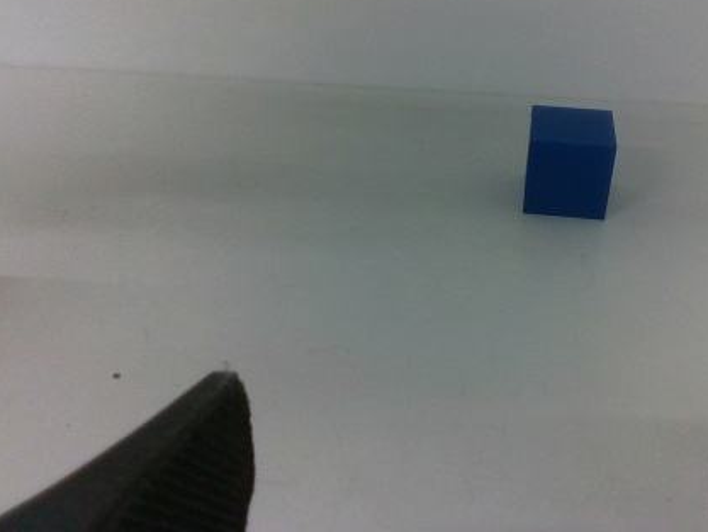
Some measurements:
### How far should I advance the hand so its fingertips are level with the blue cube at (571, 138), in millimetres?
334

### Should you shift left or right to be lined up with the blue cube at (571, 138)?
right

